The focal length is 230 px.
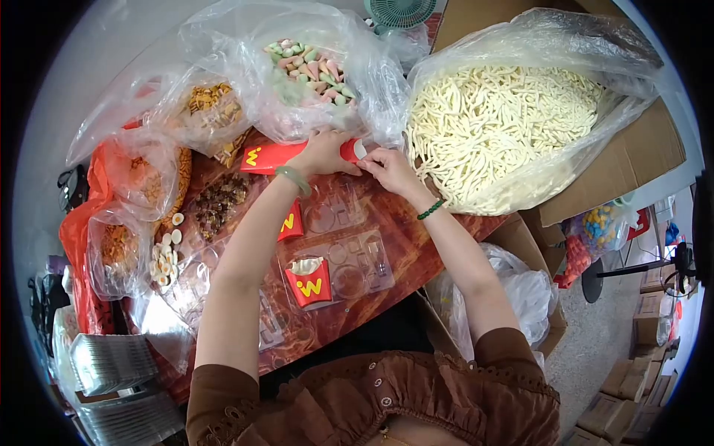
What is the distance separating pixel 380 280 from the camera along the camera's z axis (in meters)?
0.421

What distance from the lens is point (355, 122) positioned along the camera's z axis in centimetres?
47.6

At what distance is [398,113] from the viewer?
38.6cm

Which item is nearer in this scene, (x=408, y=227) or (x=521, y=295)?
(x=408, y=227)

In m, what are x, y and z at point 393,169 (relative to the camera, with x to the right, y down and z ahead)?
(0.054, -0.102, 0.388)

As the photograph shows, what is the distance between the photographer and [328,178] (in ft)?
1.485

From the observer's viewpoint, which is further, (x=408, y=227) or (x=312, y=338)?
(x=408, y=227)

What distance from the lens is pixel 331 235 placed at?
1.420 feet

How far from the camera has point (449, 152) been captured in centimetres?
46.5

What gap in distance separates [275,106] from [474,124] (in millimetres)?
416

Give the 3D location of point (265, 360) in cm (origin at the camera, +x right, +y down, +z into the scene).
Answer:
(-19.8, 26.9, 37.6)

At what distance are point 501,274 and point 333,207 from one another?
71.9cm

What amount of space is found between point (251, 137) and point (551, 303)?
1157 mm

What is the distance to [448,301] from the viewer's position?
2.323 ft

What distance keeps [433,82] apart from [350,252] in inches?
16.68

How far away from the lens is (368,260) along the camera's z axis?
42.1 cm

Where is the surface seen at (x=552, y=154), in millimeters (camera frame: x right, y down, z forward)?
(315, -122, 266)

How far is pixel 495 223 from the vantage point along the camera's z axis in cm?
46.7

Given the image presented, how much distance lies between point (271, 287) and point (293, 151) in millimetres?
300

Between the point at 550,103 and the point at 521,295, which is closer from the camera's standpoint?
the point at 550,103

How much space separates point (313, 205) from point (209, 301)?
27.6 centimetres
